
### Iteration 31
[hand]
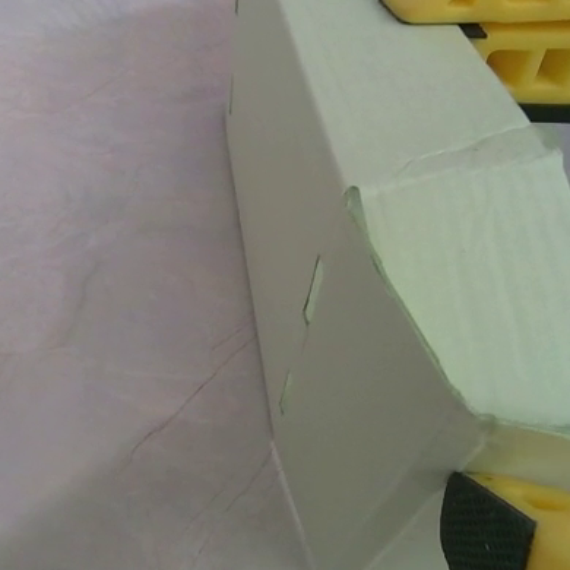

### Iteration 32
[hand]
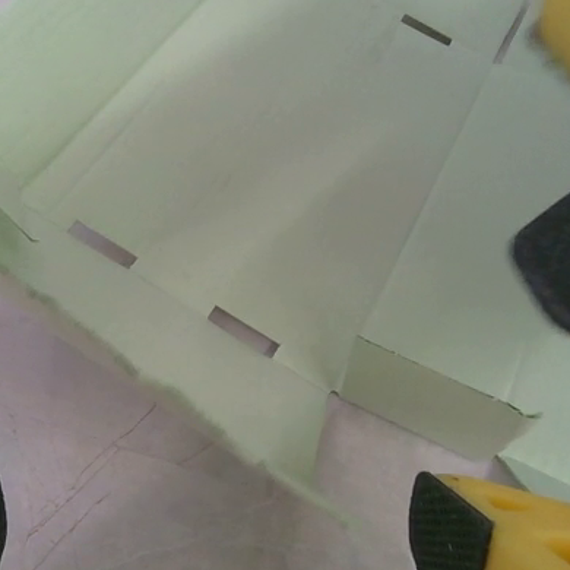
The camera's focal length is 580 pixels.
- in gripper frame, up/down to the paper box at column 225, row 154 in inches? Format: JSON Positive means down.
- {"down_in": -1.2}
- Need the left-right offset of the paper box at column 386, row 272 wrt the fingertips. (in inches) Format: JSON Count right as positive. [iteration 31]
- {"right_in": 1.2}
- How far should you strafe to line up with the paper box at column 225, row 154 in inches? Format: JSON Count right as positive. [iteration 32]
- {"right_in": 0.3}
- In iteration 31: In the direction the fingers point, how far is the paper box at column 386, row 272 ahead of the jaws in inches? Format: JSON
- {"answer_in": 0.7}
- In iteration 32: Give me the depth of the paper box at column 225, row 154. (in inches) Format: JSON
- {"answer_in": 7.3}
